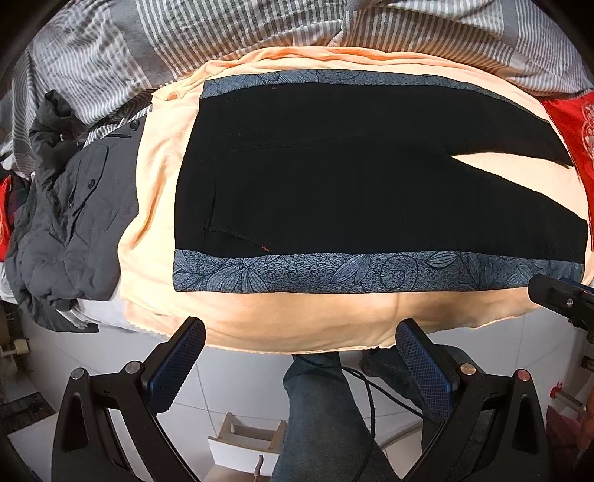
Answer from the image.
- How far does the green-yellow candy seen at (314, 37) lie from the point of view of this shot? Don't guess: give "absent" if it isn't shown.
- absent
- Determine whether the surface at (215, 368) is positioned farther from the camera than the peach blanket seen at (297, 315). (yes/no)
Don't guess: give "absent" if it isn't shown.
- yes
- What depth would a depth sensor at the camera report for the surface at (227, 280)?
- 26.8 centimeters
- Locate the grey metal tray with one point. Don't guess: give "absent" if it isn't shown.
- absent
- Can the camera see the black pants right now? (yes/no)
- yes
